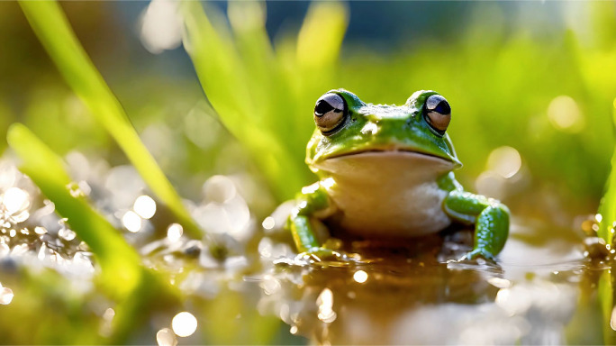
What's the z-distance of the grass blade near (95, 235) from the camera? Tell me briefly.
8.7 cm from the camera.
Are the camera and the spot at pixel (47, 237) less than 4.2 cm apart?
No.
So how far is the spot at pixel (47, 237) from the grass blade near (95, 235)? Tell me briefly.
About 2.1 cm, straight-line.
